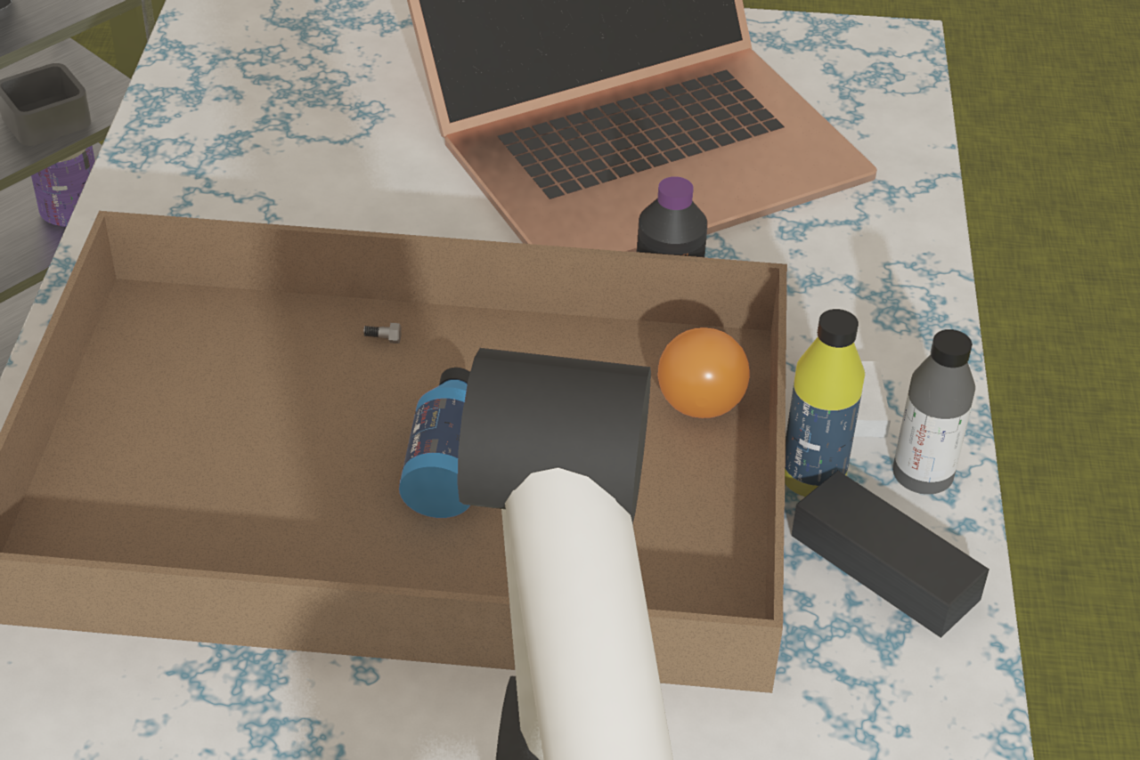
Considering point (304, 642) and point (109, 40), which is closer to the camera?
point (304, 642)

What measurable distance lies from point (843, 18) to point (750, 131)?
10.19 inches

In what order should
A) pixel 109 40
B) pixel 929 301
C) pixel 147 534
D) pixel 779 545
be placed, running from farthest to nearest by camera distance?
1. pixel 109 40
2. pixel 929 301
3. pixel 147 534
4. pixel 779 545

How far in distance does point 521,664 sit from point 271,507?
1.789 feet

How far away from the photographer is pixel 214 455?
1.51m

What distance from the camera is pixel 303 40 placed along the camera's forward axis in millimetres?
1955

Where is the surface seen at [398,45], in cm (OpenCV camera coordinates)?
(-18.0, -35.2, 195.2)

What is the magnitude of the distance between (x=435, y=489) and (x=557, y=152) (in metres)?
0.48

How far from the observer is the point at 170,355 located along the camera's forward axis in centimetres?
159.4

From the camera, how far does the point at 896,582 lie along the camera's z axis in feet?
4.58

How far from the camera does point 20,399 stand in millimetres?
1448

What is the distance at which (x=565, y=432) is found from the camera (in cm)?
76.6

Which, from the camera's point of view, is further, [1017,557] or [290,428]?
[1017,557]

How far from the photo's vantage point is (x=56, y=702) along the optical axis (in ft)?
4.37

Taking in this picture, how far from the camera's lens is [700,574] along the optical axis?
143.0 centimetres

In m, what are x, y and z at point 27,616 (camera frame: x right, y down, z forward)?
(-0.401, 0.175, 1.372)

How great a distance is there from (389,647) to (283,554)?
0.433 ft

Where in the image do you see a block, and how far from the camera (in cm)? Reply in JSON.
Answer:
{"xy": [890, 553], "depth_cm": 140.2}
